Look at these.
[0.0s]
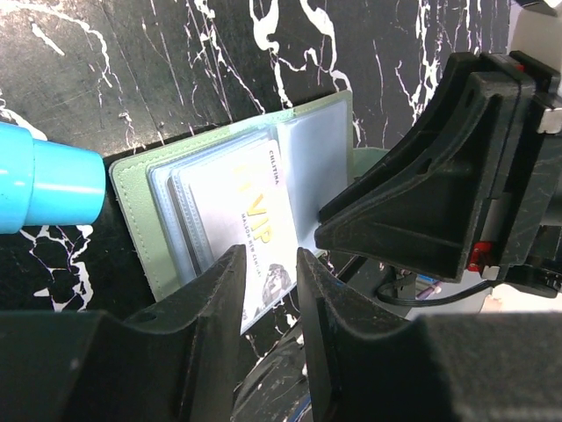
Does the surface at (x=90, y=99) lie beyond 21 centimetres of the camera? No.
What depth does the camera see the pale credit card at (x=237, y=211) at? 16.5 centimetres.
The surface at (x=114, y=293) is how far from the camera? 14.4 centimetres.
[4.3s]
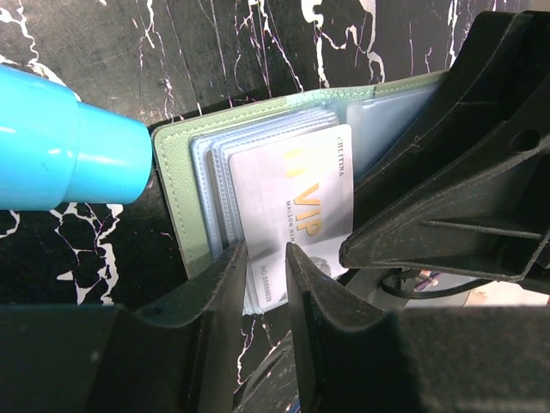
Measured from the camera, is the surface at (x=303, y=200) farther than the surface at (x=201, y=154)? Yes.
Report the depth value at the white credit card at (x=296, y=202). 14.3 centimetres.
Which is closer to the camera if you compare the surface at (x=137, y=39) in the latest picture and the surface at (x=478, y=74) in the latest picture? The surface at (x=137, y=39) in the latest picture.
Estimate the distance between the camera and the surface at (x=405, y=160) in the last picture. 15.4 centimetres.
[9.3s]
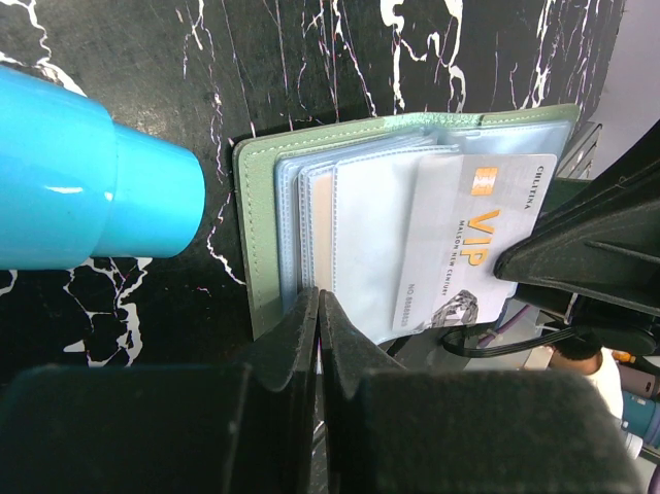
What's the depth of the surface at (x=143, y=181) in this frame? 7.1 centimetres.
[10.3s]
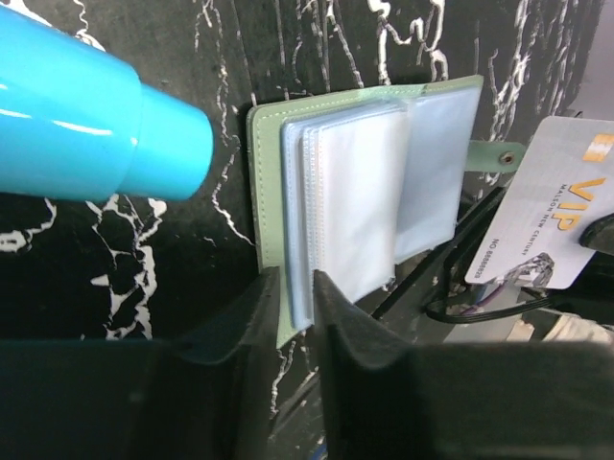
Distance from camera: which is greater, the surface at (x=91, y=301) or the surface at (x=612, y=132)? The surface at (x=612, y=132).
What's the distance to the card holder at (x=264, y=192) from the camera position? 13.6 centimetres.
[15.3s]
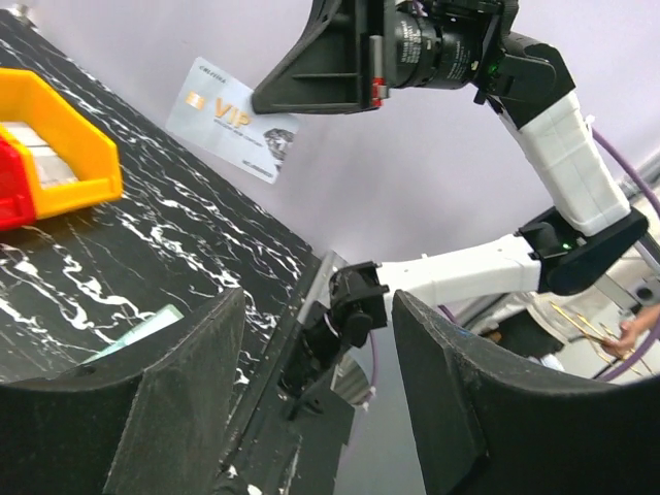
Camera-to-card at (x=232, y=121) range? 28.5 centimetres.
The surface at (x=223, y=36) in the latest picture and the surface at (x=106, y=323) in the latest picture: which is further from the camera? The surface at (x=223, y=36) in the latest picture.
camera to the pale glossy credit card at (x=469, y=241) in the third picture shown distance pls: 16.2 centimetres.
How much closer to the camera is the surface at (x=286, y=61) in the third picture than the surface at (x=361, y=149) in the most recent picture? 60.5 centimetres.
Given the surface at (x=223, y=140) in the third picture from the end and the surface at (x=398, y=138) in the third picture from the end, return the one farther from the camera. The surface at (x=398, y=138) in the third picture from the end.
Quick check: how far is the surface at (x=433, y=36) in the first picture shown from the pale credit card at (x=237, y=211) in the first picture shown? 26.4 centimetres.
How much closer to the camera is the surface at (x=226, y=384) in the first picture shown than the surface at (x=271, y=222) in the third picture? 4.2 centimetres.
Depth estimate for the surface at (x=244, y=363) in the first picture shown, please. 21.2 centimetres.
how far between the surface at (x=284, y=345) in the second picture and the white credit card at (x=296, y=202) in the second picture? 12.9 centimetres.
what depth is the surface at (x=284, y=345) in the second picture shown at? 23.0 centimetres.
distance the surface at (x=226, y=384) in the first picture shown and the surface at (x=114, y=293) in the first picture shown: 7.9 centimetres.
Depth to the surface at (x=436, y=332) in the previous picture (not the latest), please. 37.2 centimetres.
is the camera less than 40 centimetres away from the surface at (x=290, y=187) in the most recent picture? No.
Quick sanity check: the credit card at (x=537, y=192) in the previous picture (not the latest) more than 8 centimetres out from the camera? Yes.
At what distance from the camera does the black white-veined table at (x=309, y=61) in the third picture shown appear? 12.6 centimetres.
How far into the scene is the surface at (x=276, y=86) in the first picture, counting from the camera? 18.4 centimetres.
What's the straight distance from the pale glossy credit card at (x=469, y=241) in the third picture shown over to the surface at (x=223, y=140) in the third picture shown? 10.4 centimetres.
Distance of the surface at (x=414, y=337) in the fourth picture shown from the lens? 33.2 centimetres.
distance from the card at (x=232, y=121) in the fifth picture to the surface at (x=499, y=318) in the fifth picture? 67.2 centimetres.
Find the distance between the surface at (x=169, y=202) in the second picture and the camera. 12.7 centimetres.
